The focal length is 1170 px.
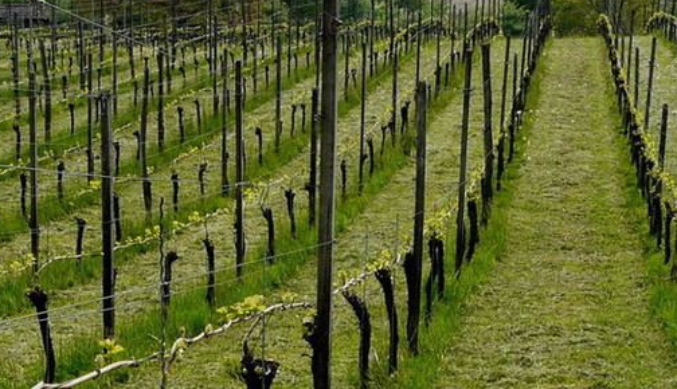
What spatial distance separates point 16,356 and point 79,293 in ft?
5.95

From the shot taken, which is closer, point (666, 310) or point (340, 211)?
point (666, 310)

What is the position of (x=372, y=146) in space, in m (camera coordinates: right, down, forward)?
(0.44, -0.63, 15.60)

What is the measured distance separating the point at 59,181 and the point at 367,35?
11166 millimetres

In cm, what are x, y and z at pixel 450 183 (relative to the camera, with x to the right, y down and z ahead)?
(137, -14, 1466)

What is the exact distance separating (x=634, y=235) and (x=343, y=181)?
320 cm

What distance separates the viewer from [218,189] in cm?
1421

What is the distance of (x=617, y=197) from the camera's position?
1426 cm

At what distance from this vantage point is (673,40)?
33.6 metres

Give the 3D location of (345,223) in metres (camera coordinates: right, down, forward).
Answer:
(0.07, 0.31, 12.45)

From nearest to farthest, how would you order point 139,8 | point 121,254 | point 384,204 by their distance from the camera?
point 121,254 < point 384,204 < point 139,8

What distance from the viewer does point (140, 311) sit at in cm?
964

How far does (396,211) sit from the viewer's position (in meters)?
13.2

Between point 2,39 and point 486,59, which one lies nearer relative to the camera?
point 486,59

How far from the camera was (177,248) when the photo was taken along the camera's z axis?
1161 cm

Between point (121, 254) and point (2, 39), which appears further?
point (2, 39)

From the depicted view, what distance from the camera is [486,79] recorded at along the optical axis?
1186cm

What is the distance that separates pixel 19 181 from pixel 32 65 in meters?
5.32

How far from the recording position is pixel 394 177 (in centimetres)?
1533

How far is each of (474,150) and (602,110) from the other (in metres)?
5.47

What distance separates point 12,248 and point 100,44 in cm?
1094

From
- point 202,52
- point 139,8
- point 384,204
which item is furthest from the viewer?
point 139,8

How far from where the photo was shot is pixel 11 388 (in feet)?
23.2
